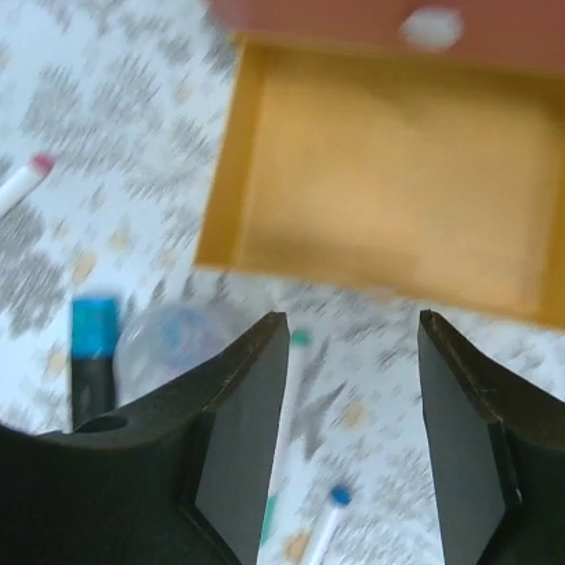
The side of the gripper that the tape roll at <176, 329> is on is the left.
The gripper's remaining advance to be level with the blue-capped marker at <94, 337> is 0.078 meters.
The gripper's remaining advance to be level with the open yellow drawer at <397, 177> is 0.157 meters.
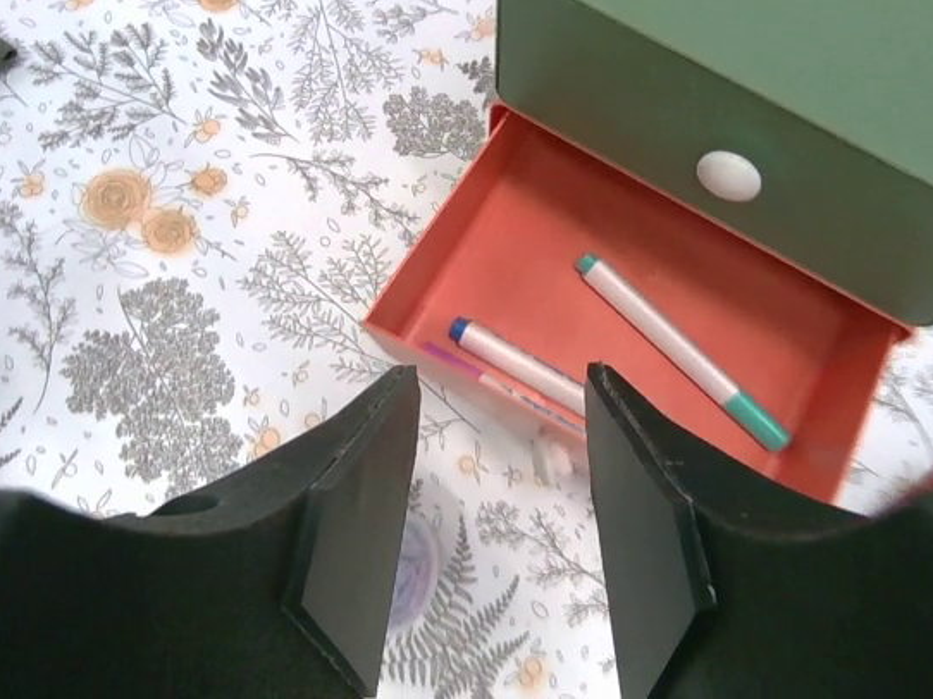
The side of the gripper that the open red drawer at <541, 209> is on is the right.
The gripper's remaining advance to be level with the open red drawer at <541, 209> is 0.165 meters.
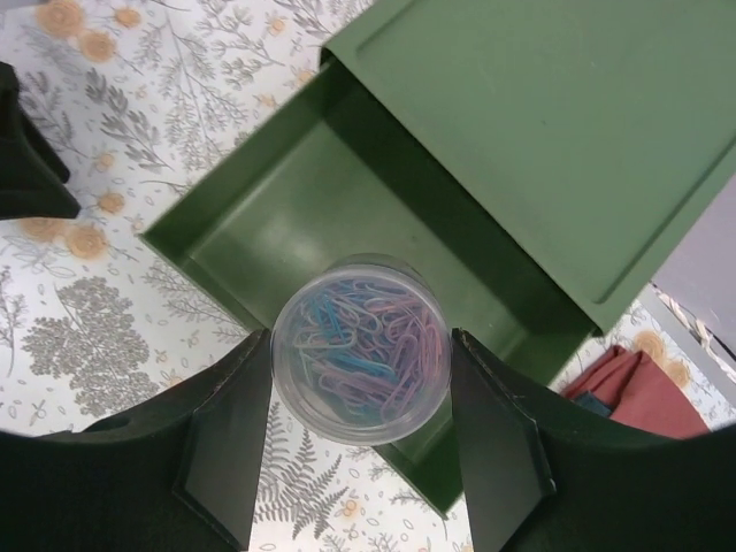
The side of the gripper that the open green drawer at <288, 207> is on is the left.
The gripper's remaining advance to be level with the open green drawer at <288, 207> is 0.118 meters.
